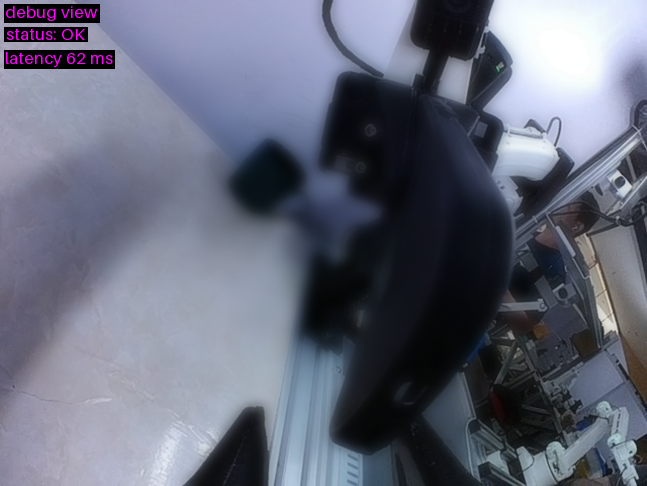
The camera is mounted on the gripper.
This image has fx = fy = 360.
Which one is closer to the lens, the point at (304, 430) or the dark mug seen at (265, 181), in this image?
point at (304, 430)
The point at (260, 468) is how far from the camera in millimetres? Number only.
85
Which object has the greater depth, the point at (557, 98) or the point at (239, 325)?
point at (557, 98)
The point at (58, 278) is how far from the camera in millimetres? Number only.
216
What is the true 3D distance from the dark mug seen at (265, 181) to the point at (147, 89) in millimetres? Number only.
253
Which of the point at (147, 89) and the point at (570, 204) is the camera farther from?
point at (570, 204)
